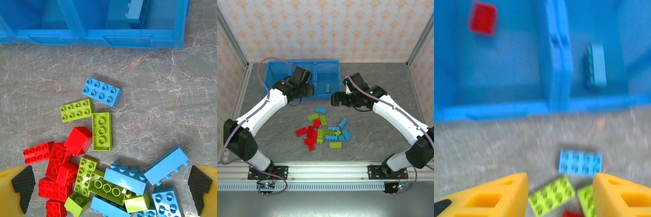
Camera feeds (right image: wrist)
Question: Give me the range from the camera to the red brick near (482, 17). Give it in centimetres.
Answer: 27.9

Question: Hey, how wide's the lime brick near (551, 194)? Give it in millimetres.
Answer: 34

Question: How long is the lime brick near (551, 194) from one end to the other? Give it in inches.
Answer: 2.6

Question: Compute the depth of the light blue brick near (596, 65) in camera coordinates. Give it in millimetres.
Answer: 284

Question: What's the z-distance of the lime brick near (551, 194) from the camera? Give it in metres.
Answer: 0.265

